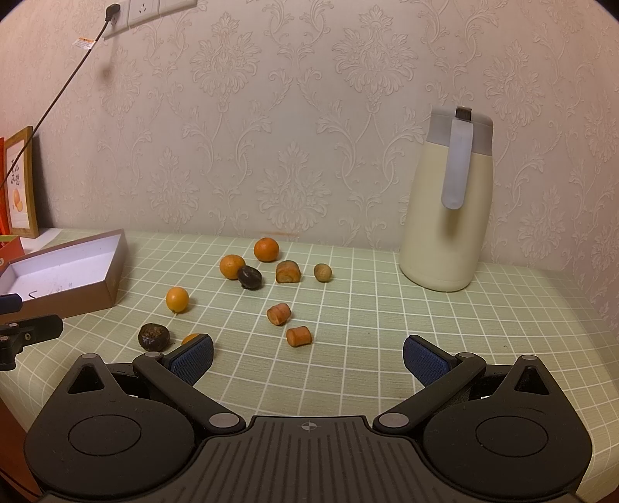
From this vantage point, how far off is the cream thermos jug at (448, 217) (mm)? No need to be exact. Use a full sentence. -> From the viewpoint of this photo, the cream thermos jug at (448, 217) is 354 mm away.
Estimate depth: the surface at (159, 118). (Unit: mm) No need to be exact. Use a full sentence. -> The image puts the surface at (159, 118) at a depth of 480 mm.
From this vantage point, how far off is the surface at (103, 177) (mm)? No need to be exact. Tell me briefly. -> The surface at (103, 177) is at a depth of 563 mm.
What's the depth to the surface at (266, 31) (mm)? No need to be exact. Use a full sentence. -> Seen from the camera, the surface at (266, 31) lies at a depth of 376 mm.
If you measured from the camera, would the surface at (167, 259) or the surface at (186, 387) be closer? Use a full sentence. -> Comparing how far the surface at (167, 259) and the surface at (186, 387) are from the camera, the nearer is the surface at (186, 387).
